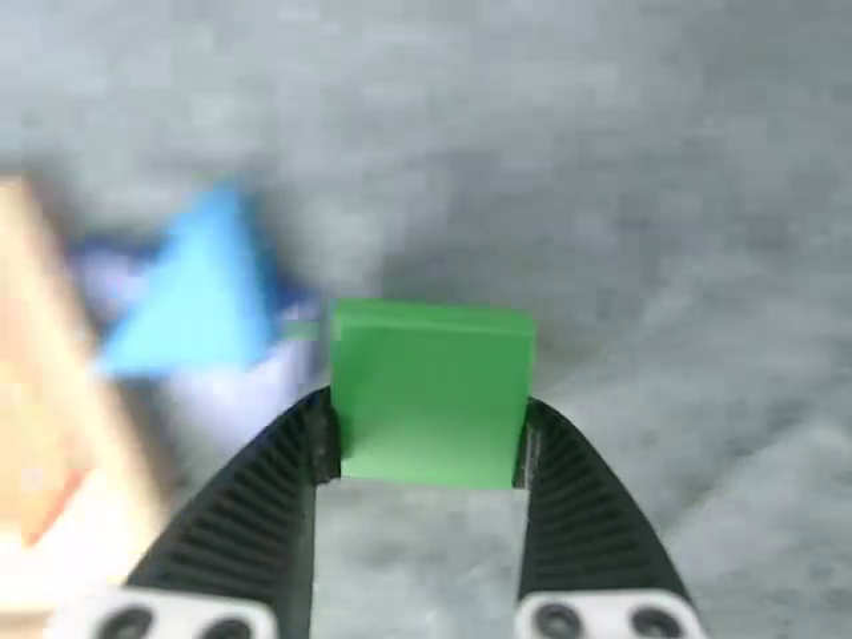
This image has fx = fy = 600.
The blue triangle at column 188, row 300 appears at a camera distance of 0.110 m.
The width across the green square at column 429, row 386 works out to 0.037 m.
